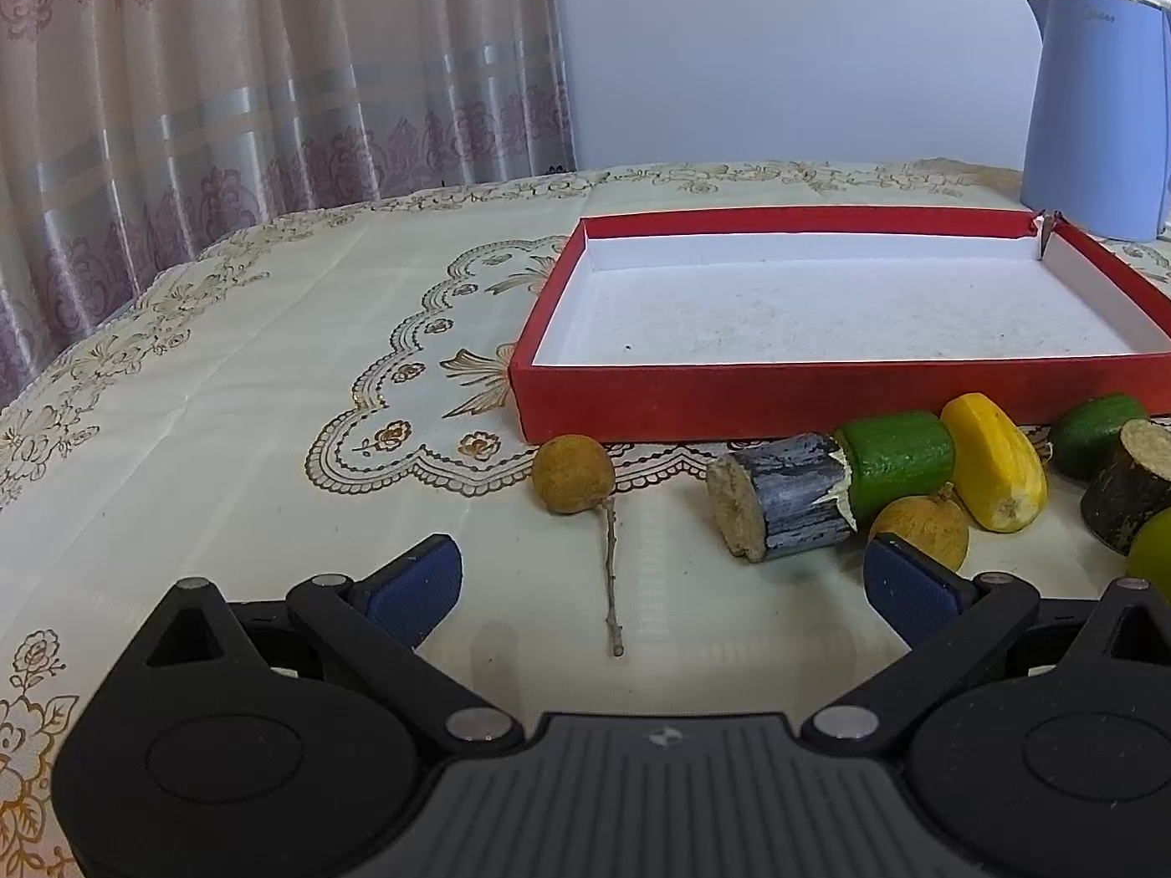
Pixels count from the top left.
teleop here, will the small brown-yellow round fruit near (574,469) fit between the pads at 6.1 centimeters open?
yes
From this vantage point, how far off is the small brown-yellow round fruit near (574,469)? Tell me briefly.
Estimated at 19.9 centimeters.
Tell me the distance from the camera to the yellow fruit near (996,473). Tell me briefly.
About 18.0 centimeters.
